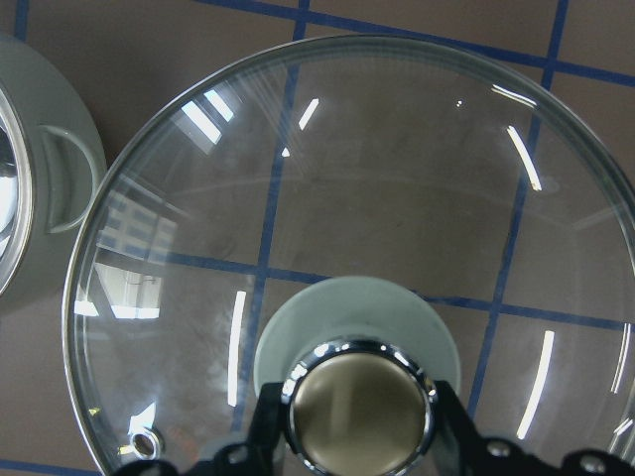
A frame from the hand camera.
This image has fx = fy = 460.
Estimate the extra distance from the camera to the surface at x=501, y=75 compared with the surface at x=444, y=418. [m]
0.055
Which is the closer of the two, the surface at x=133, y=141 or the surface at x=483, y=249?
surface at x=133, y=141
ok so the surface at x=27, y=329 and the surface at x=429, y=316, which one is further away from the camera in this shot
surface at x=27, y=329
Guess how far the surface at x=61, y=146 is from the lens. [m]
0.305
Please give distance of the surface at x=27, y=329 from the surface at x=61, y=146. [m]
0.229
